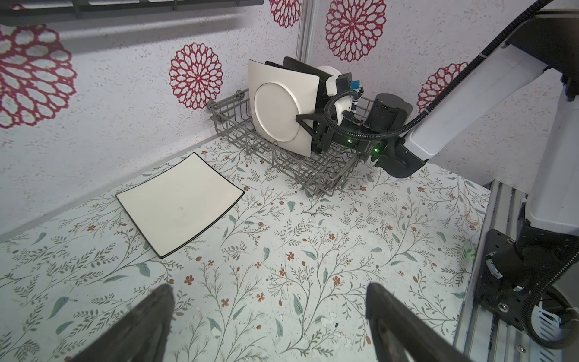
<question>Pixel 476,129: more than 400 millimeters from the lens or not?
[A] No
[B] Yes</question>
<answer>B</answer>
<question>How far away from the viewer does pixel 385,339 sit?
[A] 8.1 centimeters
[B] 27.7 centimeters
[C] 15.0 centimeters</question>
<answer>A</answer>
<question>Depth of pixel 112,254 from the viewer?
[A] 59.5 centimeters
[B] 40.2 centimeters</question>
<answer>B</answer>
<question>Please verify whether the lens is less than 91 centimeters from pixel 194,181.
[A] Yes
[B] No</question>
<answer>A</answer>
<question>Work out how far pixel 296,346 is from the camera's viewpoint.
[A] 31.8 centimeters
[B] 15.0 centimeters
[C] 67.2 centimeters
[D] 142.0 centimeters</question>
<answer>A</answer>
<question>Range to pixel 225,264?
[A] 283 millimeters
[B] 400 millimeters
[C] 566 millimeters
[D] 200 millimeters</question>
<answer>B</answer>
